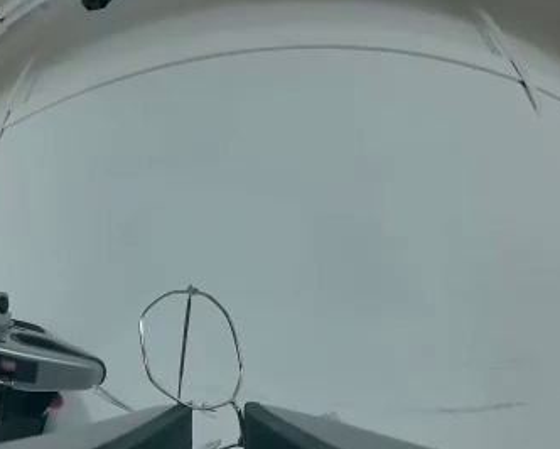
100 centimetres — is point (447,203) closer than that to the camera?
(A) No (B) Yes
(B) Yes
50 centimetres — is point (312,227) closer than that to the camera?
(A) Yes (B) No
(B) No
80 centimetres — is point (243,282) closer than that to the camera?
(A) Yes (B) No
(A) Yes
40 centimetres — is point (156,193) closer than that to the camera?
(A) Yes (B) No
(B) No
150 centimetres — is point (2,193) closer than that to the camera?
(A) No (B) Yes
(B) Yes
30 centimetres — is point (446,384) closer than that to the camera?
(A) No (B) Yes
(A) No
